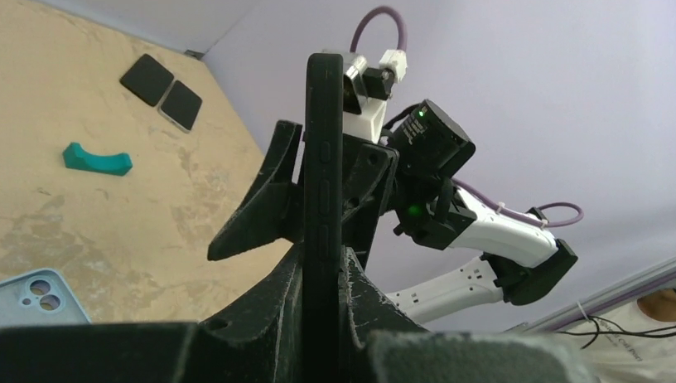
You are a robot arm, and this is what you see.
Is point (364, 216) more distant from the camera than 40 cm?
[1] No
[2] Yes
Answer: 1
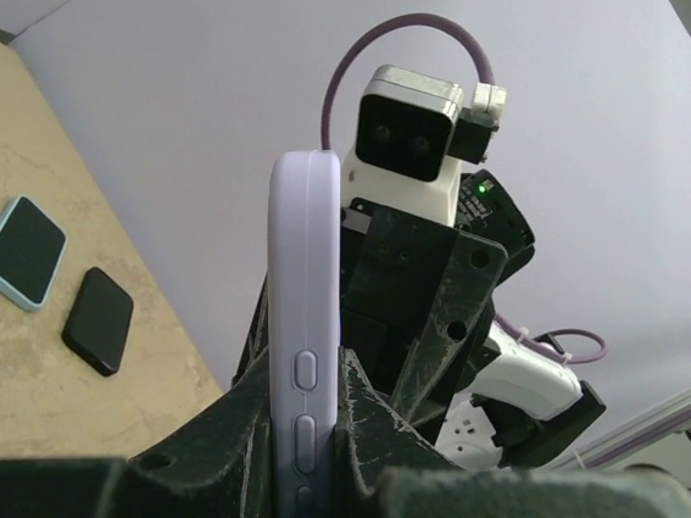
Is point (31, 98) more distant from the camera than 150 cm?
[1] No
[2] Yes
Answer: 1
